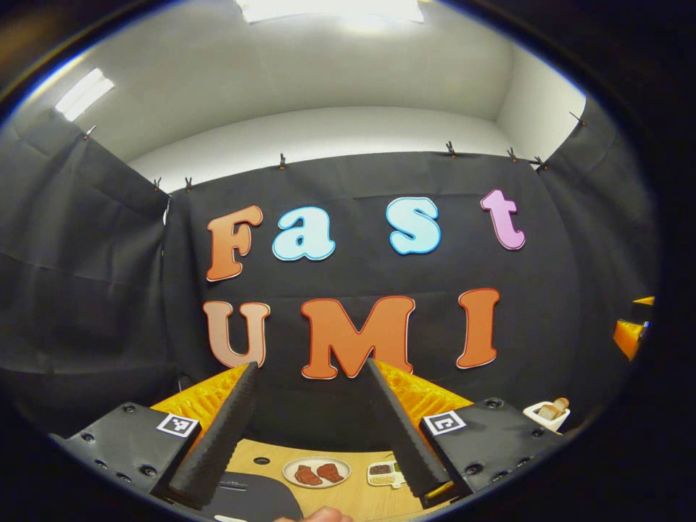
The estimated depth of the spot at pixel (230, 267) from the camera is 854 mm.
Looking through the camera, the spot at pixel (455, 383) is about 630 mm away.
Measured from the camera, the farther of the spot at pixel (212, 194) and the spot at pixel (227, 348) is the spot at pixel (212, 194).
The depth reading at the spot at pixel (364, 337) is 690 mm.
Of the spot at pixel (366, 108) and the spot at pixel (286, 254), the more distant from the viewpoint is the spot at pixel (366, 108).
